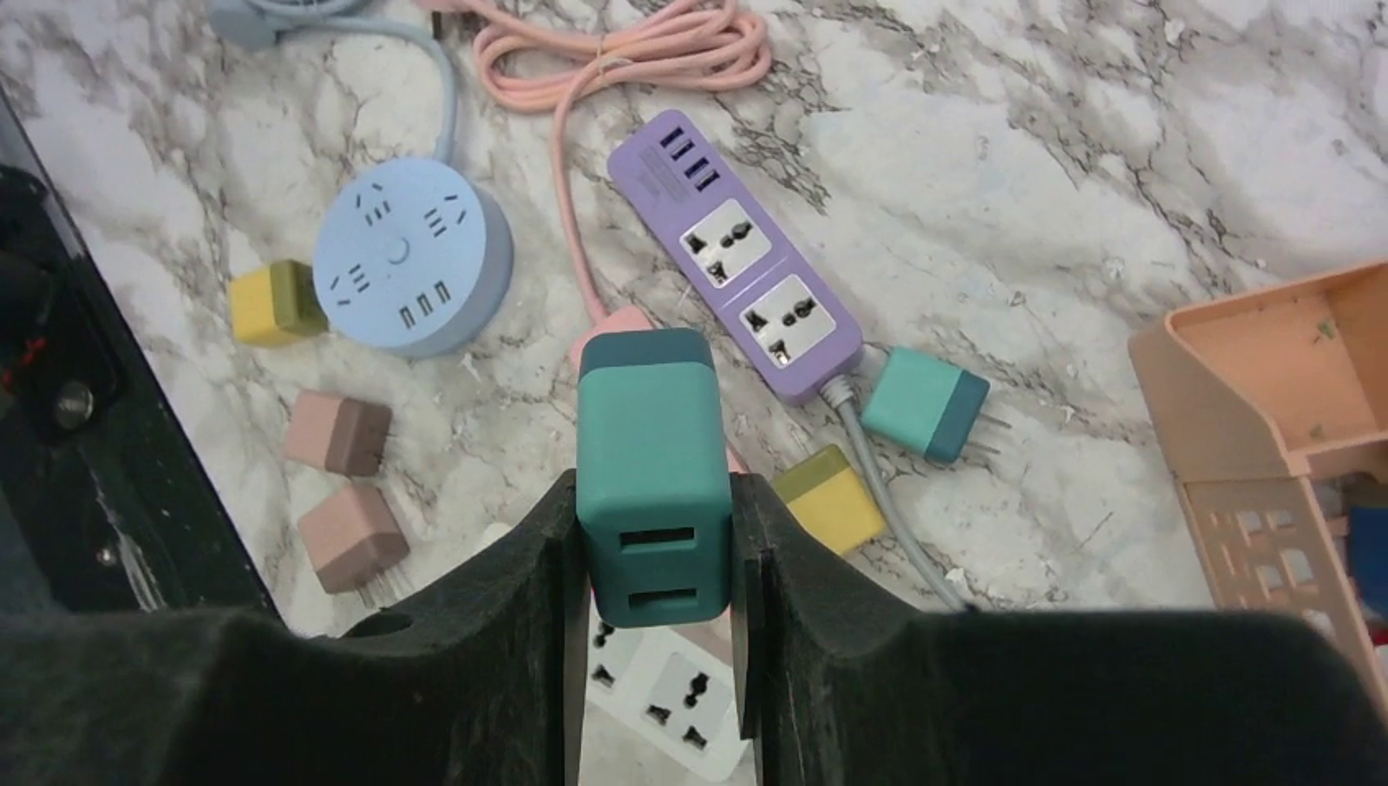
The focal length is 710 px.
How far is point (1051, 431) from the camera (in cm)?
32.5
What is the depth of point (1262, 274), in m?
0.315
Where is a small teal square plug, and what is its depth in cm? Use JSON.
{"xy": [922, 408], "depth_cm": 31.4}
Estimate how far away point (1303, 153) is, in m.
0.318
